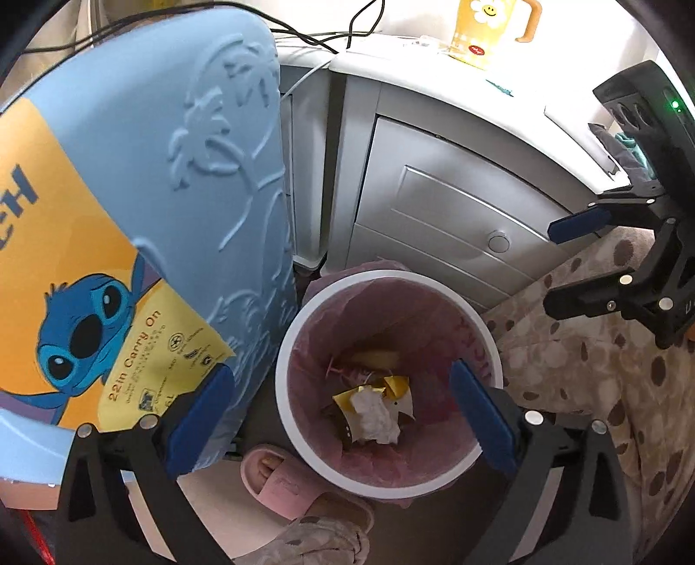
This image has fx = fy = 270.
In this picture, how far from the camera is the surface at (x=571, y=295)? A rough figure will do. Answer: 9cm
Seen from the camera, which is farther off, the surface at (x=340, y=244) or the surface at (x=533, y=340)? Answer: the surface at (x=340, y=244)
From the camera's point of view, which is nearer: the surface at (x=246, y=228) or the surface at (x=192, y=317)? Answer: the surface at (x=192, y=317)
Is the surface at (x=203, y=197) nearer the camera than the surface at (x=394, y=285), or is it the reverse? Answer: the surface at (x=203, y=197)
how far is the surface at (x=340, y=244) from the surface at (x=571, y=295) in real life
A rough figure will do. Answer: 37cm
Tell me the distance between the surface at (x=394, y=285) and the surface at (x=203, y=197). A rough figure will do. Answer: 24cm
What is the Euclidean distance between the surface at (x=192, y=317) and the surface at (x=533, y=340)? A rough figure will do. Answer: 34cm
